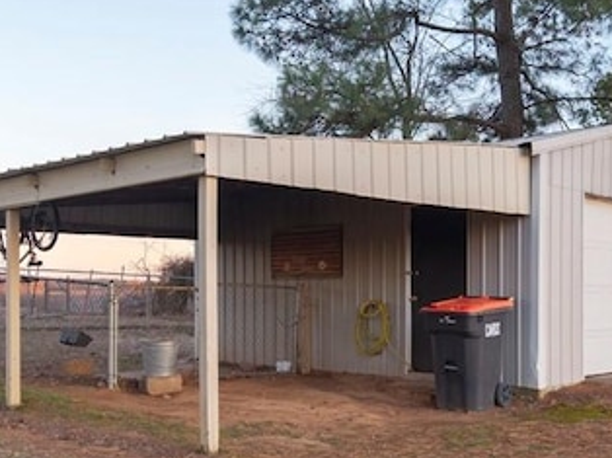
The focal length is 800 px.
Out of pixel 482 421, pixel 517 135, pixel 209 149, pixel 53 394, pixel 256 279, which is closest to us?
pixel 209 149

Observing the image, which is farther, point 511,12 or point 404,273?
point 511,12

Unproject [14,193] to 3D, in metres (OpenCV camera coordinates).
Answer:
(-2.77, -0.32, 8.00)

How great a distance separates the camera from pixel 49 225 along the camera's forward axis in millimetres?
9717

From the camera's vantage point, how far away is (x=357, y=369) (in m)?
10.3

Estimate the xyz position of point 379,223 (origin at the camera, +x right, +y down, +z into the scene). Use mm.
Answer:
(924, -68, 10056)

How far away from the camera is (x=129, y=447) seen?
6.08m

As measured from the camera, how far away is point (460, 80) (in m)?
15.8

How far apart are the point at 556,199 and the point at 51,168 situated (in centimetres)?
510

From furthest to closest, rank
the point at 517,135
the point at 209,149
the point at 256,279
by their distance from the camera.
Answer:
the point at 517,135 > the point at 256,279 > the point at 209,149

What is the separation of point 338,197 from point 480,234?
2197 mm

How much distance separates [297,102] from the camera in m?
13.7

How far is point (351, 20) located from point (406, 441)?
9835 mm

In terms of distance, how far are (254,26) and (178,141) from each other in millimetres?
9571

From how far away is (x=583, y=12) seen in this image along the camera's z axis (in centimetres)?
1209

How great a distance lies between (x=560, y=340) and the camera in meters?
8.54

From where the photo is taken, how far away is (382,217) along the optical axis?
9996 mm

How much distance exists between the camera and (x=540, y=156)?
27.7 ft

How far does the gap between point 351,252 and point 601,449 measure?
495 centimetres

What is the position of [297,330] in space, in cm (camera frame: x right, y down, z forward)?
(-11, 141, 1109)

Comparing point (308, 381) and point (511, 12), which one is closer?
point (308, 381)

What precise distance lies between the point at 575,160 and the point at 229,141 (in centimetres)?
478

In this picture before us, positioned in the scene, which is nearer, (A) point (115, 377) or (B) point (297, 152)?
(B) point (297, 152)
